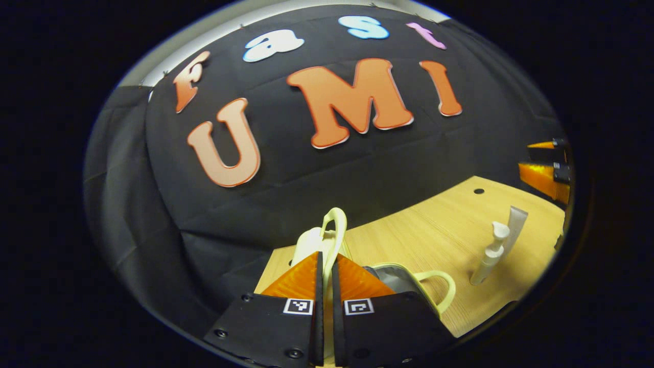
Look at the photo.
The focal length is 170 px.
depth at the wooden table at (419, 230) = 54.3cm.
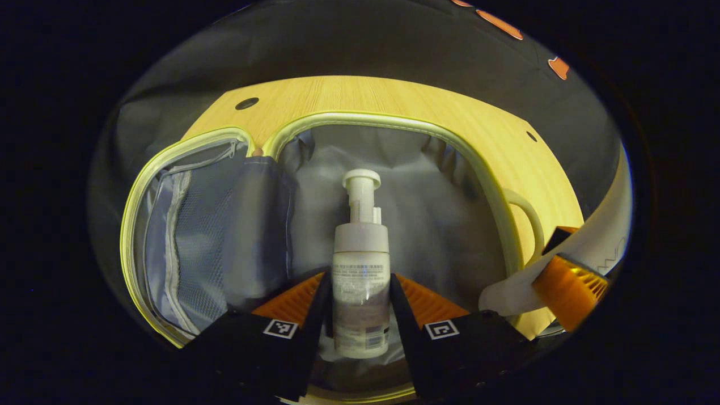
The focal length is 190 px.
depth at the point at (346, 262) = 12.4cm.
